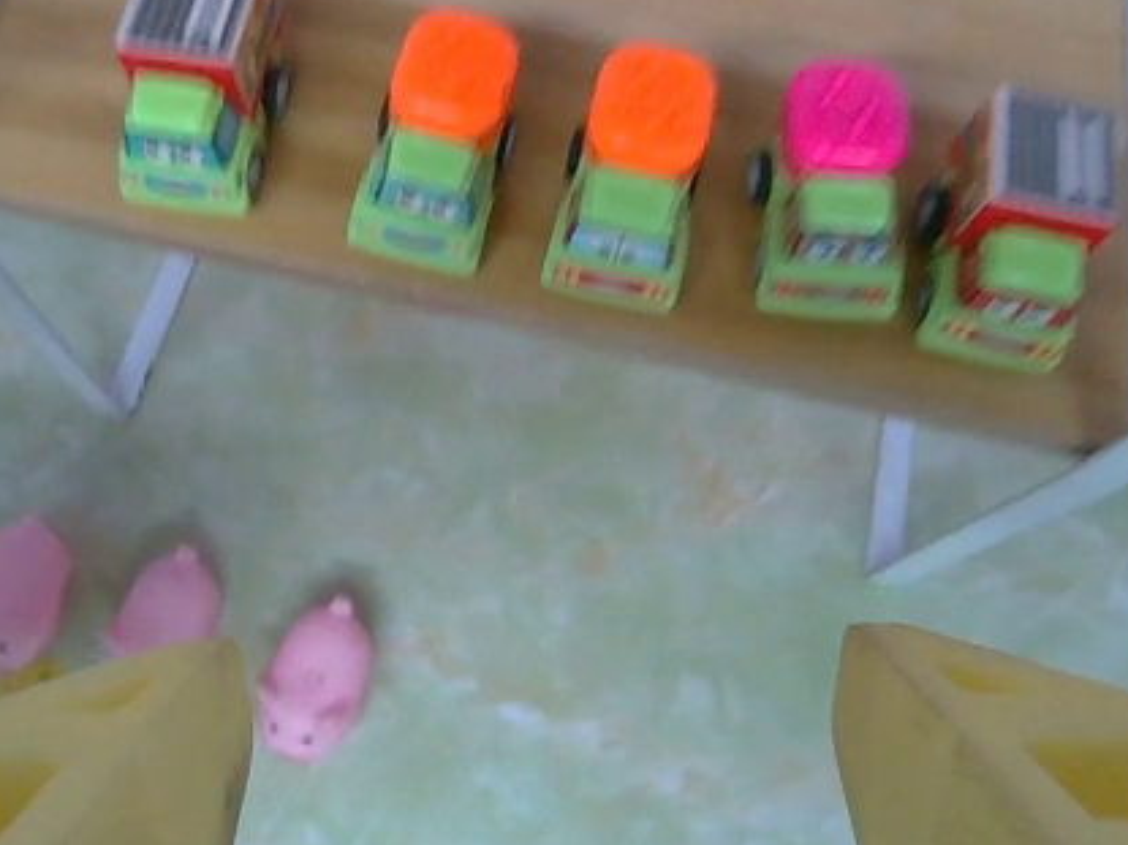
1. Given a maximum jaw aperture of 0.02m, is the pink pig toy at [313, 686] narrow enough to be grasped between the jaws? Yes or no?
No.
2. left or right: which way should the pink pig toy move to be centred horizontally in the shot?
Right.
